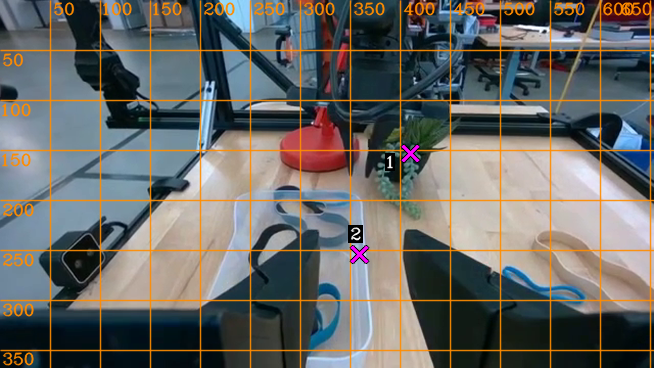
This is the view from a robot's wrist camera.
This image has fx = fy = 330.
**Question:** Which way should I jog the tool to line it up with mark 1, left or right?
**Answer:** That's right.

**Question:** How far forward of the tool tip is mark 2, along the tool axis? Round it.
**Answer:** Looks like 25 centimeters.

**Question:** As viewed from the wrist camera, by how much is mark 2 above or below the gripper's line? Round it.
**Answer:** Offset is 16 centimeters down.

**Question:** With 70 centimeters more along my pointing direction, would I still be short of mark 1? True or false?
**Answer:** false

